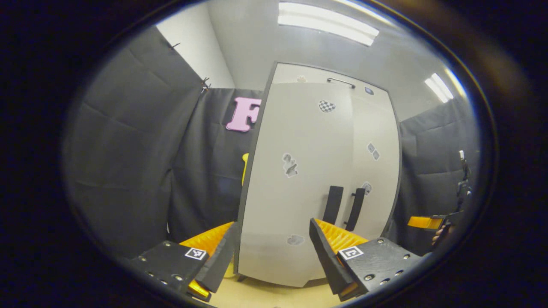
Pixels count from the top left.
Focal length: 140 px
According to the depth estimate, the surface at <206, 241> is 79 mm from the camera.
